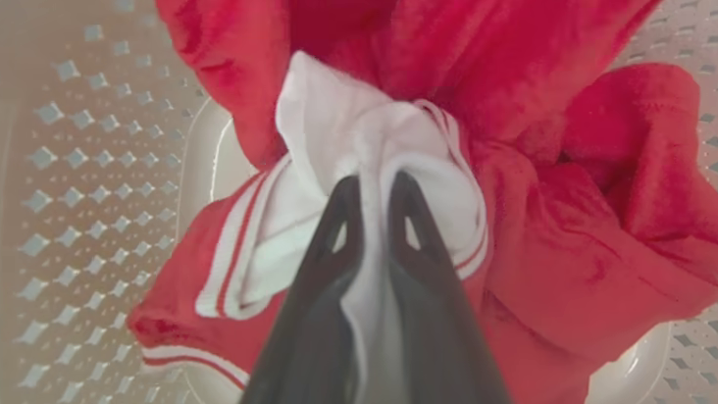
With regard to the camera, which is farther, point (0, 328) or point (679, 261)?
point (679, 261)

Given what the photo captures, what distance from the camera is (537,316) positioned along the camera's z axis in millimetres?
186

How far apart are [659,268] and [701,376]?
9.4cm

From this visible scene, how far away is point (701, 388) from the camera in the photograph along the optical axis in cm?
22.9

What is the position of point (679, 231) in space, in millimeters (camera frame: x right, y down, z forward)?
(131, 13, 190)

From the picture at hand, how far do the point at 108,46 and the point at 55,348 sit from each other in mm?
96

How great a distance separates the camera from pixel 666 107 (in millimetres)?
181

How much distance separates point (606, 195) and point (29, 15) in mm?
210

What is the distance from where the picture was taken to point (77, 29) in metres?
0.135

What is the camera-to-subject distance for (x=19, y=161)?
0.447 ft

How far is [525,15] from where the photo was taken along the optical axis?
129mm

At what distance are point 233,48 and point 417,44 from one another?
55 millimetres

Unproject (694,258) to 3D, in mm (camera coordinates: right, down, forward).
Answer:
(135, 23, 188)

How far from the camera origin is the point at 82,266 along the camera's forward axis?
0.168 meters

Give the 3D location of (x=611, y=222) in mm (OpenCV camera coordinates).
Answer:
(99, 8, 186)

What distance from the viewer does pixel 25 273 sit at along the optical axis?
145mm

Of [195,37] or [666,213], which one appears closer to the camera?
[195,37]

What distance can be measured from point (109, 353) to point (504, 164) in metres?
0.159

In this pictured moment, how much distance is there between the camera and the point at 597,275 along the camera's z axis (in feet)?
0.596

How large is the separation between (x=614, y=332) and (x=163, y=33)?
0.197m
